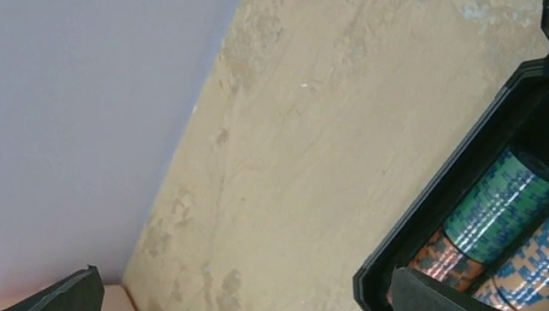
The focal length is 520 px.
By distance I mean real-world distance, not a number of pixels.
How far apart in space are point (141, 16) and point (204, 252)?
0.280 metres

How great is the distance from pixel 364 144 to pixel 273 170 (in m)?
0.116

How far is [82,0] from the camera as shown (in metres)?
0.498

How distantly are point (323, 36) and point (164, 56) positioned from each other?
19.5 cm

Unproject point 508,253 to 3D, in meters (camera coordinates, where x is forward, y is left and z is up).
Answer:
(0.334, -0.147, -0.062)

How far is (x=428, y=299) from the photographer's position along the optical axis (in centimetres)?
11.9

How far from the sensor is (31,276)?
68.6 cm

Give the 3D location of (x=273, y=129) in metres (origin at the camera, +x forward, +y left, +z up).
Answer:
(0.538, 0.001, 0.027)

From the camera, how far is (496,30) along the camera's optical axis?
37.2 cm

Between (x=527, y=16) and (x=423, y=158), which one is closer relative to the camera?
(x=527, y=16)

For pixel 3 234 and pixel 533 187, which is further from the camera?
pixel 3 234

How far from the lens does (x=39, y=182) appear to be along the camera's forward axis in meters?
0.597

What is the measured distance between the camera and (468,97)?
1.267ft

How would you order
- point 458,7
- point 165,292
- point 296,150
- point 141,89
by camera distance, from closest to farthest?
point 458,7 → point 296,150 → point 141,89 → point 165,292

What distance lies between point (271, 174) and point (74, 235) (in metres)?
0.305

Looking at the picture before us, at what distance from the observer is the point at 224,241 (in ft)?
1.960

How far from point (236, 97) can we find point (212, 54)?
0.234 feet

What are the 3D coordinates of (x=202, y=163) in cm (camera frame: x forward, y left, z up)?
(62.9, 8.7, -0.9)

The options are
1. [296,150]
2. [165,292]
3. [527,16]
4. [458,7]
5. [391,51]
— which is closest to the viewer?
[527,16]

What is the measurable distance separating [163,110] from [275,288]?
0.829 ft

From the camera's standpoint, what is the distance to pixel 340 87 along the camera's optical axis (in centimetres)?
47.5

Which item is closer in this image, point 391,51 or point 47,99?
point 391,51

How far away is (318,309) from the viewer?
490 millimetres
